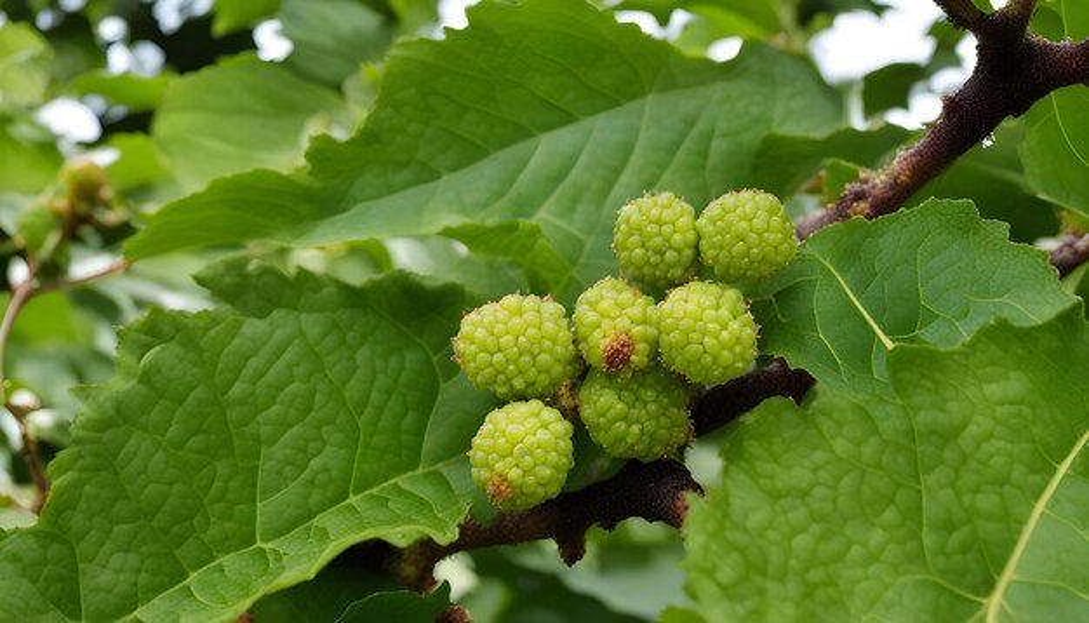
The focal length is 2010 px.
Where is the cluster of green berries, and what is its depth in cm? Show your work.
Location: (621, 343)
Edge pixels: (472, 468), (781, 207)
Size in the image = √((781 - 472)² + (468 - 207)²) = 404 px
Physical size ≈ 5.1 cm
Depth = focal length × physical size / size in the image = 2010 × 5.1 / 404 = 25.4 cm
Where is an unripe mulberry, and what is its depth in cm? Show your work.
Location: (517, 347)
Edge pixels: (454, 343), (574, 350)
Size in the image = √((574 - 454)² + (350 - 343)²) = 120 px
Physical size ≈ 1.5 cm
Depth = focal length × physical size / size in the image = 2010 × 1.5 / 120 = 25.1 cm
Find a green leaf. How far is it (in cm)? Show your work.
Location: (900, 291)
Edge pixels: (757, 319), (1046, 260)
Size in the image = √((1046 - 757)² + (319 - 260)²) = 295 px
Physical size ≈ 3.7 cm
Depth = focal length × physical size / size in the image = 2010 × 3.7 / 295 = 25.2 cm
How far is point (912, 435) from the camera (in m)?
0.231
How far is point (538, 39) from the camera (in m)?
0.288
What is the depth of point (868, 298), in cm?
25.5
